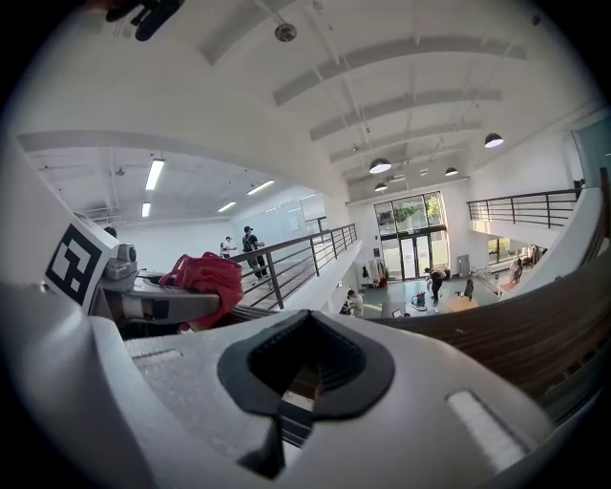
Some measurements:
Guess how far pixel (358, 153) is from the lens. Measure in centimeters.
418.8 cm

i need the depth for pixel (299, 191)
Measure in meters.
5.091 m

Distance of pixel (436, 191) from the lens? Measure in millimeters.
5466 mm

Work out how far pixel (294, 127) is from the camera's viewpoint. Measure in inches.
106.4 in

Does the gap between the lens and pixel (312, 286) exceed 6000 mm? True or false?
False

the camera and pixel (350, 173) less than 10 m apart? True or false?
True

